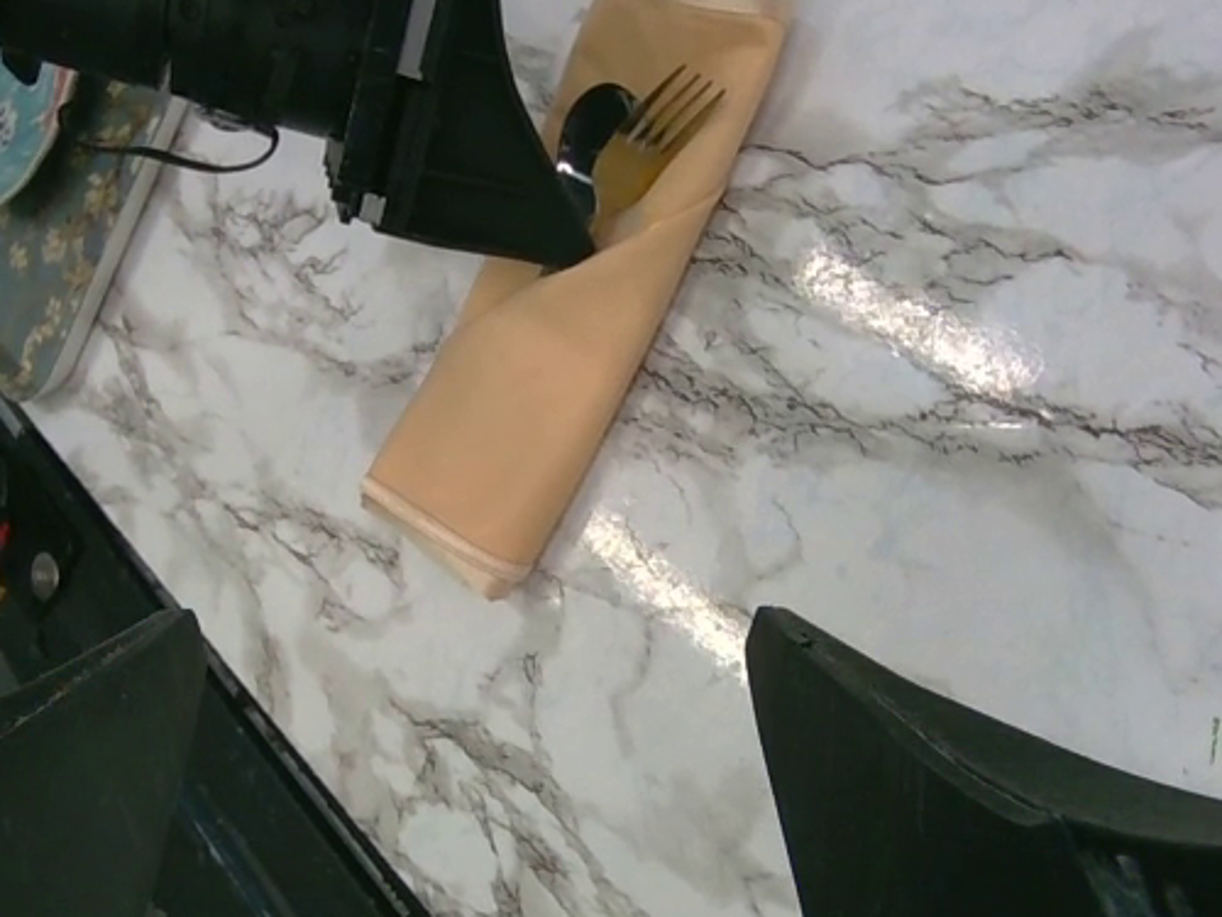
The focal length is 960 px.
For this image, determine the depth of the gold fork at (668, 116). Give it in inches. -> Approximately 13.9 inches.
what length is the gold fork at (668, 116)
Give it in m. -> Approximately 0.058 meters.
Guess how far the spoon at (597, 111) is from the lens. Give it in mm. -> The spoon at (597, 111) sits about 364 millimeters away.
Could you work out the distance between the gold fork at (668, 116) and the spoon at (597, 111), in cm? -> I get 2.8 centimeters.
